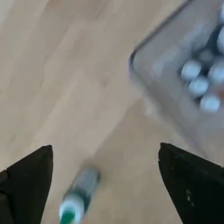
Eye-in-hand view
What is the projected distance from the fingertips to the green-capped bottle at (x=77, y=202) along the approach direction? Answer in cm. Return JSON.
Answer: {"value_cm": 8.8}
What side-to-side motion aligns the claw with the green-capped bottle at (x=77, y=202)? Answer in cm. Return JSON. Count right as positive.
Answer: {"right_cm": -2.1}
